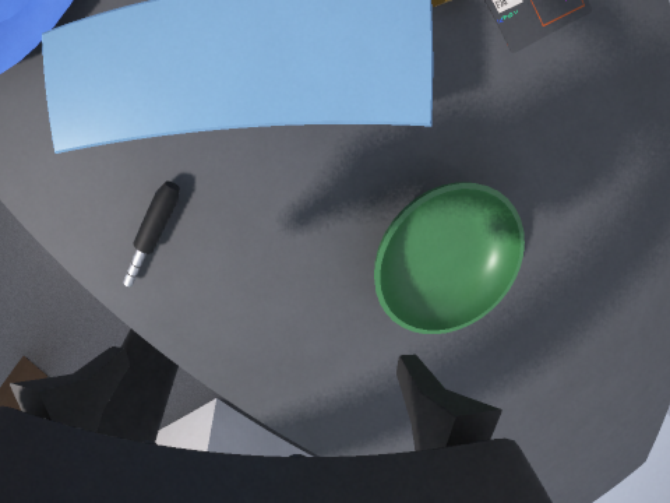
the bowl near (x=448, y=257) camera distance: 20.4 centimeters
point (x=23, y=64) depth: 11.8 centimeters
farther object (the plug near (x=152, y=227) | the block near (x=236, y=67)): the plug
